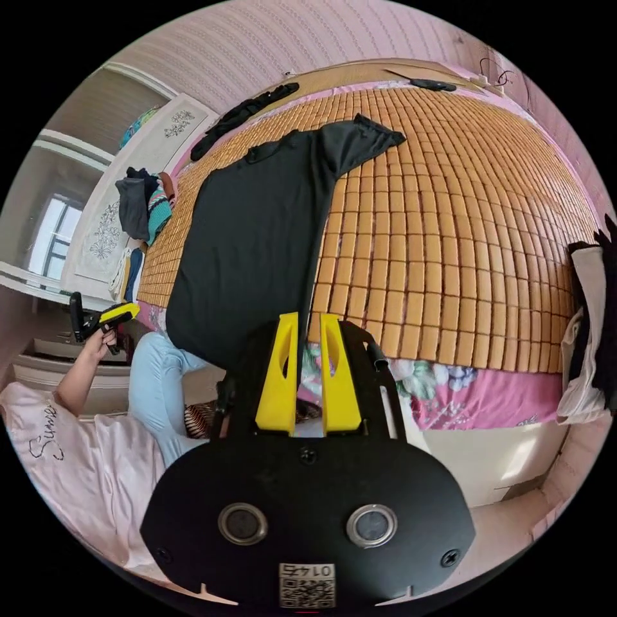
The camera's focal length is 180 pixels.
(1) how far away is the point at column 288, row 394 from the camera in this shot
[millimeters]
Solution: 68 mm.
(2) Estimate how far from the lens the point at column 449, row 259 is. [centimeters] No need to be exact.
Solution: 18 cm.
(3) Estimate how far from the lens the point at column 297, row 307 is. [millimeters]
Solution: 255 mm.
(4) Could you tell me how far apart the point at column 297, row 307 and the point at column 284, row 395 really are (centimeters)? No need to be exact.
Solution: 19 cm.
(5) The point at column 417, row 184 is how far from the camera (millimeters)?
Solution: 205 mm.
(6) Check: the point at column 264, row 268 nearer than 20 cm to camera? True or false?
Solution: False.
